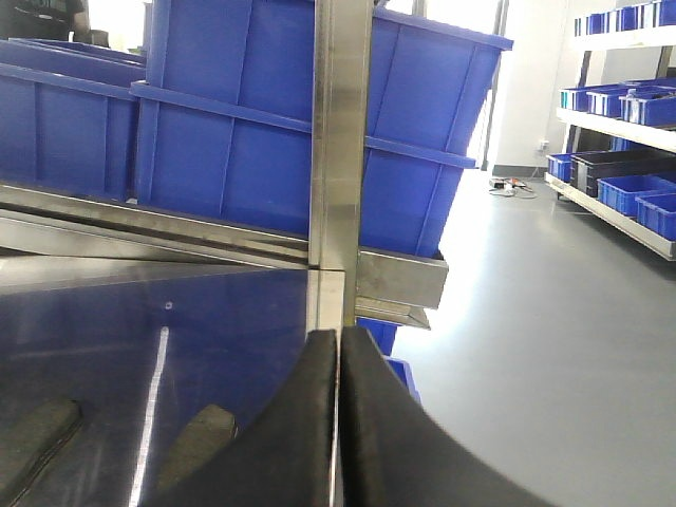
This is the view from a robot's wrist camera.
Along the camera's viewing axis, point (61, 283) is 23.6 in out.
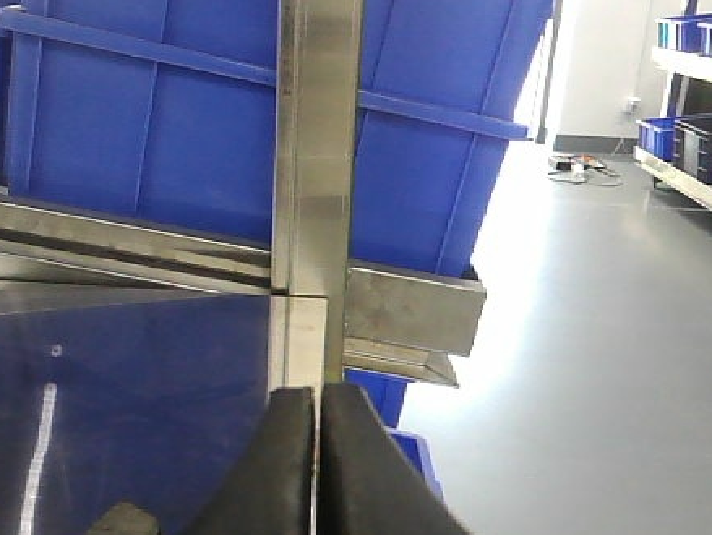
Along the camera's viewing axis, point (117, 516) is 14.7 in out.
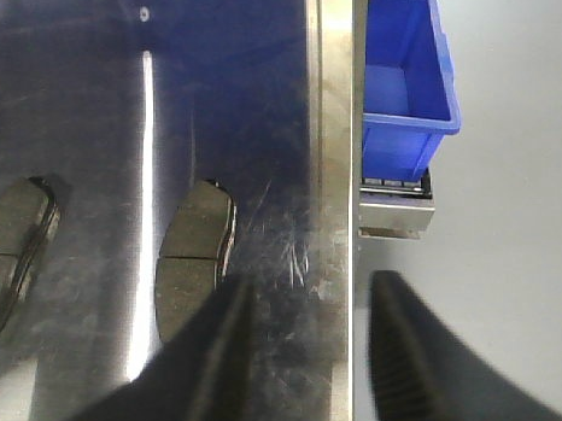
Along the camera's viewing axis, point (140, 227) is 14.4 in out.
